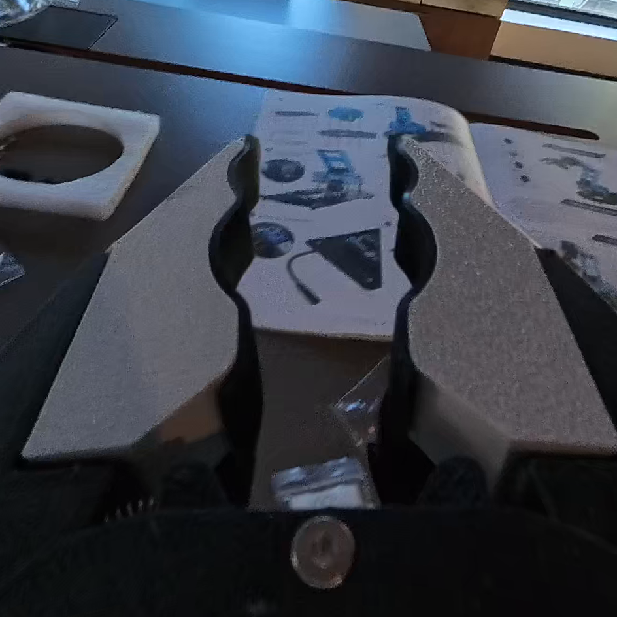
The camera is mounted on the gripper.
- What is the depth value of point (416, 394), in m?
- Somewhere near 0.075 metres.
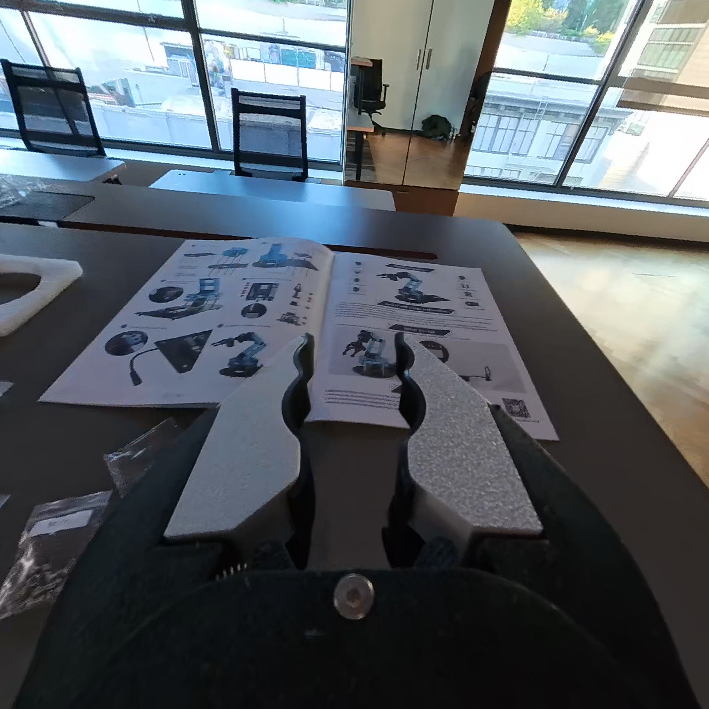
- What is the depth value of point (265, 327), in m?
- Somewhere near 0.323 metres.
